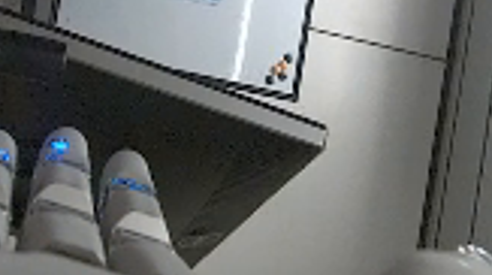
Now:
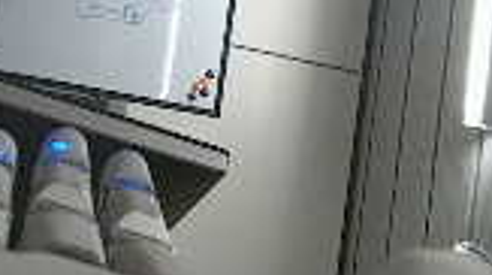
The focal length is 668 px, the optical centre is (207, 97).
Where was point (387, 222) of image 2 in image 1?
[471, 214]
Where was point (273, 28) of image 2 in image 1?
[353, 12]
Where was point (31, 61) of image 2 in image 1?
[113, 39]
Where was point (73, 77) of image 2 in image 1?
[153, 56]
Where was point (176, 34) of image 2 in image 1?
[253, 16]
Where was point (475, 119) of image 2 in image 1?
out of view
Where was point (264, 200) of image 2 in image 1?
[341, 187]
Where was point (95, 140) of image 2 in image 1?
[189, 111]
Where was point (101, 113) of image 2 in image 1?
[196, 83]
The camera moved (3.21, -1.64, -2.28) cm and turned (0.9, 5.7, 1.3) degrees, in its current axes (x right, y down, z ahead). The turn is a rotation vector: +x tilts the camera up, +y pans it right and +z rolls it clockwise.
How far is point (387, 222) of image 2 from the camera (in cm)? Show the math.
In image 1: (471, 214)
Lens distortion: small, but non-square pixels can throw off triangulation
Estimated depth: about 228.0 cm
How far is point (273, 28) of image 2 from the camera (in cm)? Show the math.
In image 1: (353, 12)
Lens distortion: small, but non-square pixels can throw off triangulation
Estimated depth: about 239.5 cm
